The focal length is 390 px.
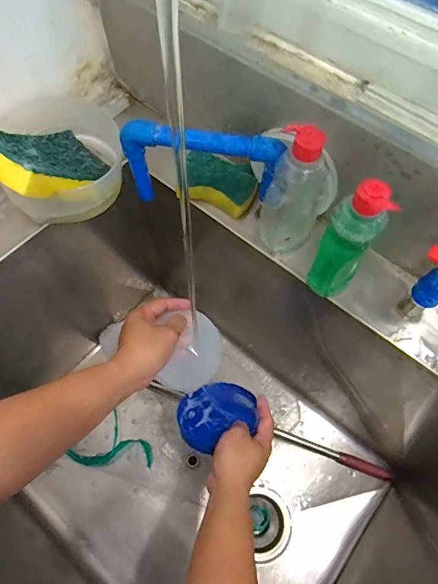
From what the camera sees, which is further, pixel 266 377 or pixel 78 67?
pixel 266 377

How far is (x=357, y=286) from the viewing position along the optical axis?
0.476m

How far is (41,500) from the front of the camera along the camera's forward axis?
0.682m

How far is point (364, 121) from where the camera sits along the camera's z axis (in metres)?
0.367

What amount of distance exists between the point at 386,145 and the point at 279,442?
1.876 ft

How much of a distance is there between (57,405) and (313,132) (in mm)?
340

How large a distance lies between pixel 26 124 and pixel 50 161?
75 mm

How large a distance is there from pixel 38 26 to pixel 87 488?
70.5 centimetres

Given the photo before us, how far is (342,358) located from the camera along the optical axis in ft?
2.577

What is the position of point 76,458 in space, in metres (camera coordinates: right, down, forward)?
(-0.258, 0.301, 0.707)

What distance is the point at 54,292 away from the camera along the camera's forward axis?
786 mm

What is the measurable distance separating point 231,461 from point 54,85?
538 mm

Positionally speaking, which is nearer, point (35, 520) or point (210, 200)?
point (210, 200)

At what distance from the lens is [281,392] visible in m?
0.778

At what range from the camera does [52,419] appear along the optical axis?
13.94 inches

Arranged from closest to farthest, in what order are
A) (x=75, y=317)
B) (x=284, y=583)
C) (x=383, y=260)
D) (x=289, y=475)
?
(x=383, y=260), (x=284, y=583), (x=289, y=475), (x=75, y=317)

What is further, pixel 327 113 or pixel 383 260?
pixel 383 260

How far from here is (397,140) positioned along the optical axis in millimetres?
361

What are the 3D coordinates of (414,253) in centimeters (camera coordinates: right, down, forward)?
(21.9, -4.4, 43.7)

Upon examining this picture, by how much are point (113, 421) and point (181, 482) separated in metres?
0.166

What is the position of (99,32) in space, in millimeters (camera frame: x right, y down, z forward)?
(-163, -355, 534)

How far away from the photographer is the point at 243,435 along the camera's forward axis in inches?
19.41

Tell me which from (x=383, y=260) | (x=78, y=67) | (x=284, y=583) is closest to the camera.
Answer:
(x=383, y=260)
